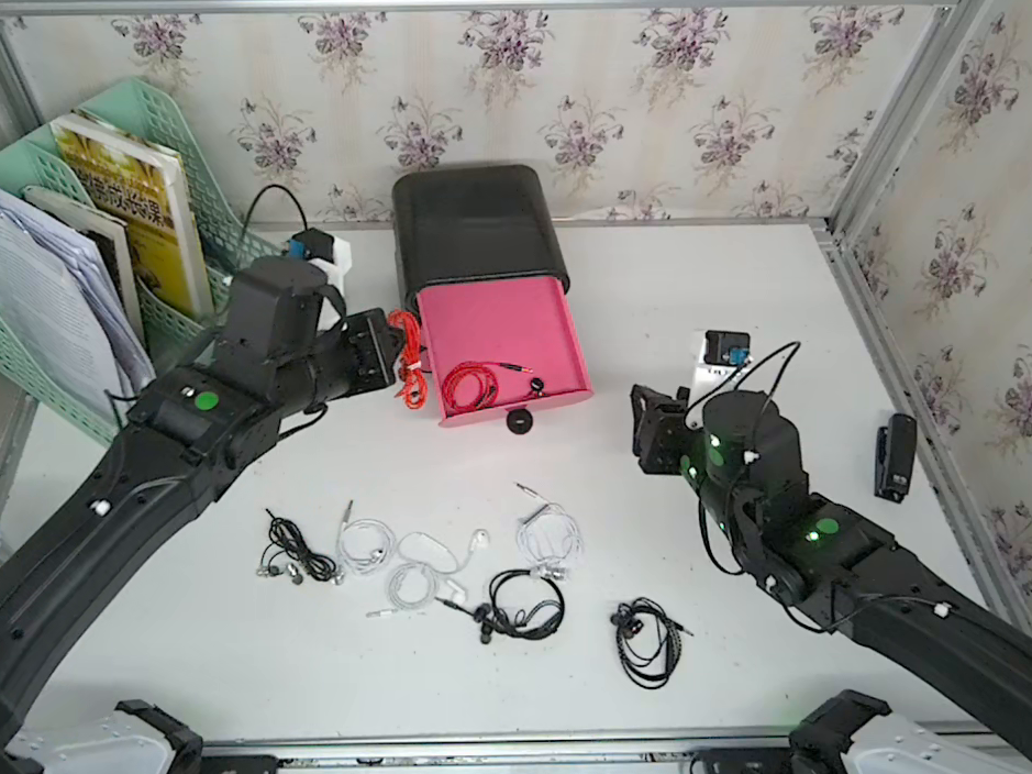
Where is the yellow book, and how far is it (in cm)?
(143, 184), 93.5 cm
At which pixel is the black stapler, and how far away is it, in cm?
(895, 442), 95.4 cm
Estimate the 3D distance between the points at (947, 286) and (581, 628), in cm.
66.3
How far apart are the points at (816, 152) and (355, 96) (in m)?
0.681
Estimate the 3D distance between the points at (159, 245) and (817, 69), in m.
0.895
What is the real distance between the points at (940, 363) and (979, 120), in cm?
31.5
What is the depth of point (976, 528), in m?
0.980
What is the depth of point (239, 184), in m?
1.212
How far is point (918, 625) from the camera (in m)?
0.522
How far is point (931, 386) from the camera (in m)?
1.084
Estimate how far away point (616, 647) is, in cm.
83.1
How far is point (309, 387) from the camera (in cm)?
62.3
